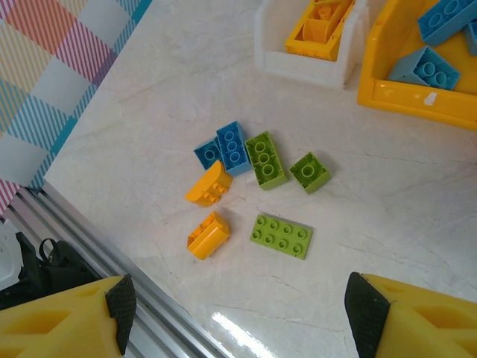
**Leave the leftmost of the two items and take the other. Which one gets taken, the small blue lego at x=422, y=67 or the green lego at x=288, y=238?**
The small blue lego.

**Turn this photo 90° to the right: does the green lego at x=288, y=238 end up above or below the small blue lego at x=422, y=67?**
Above.

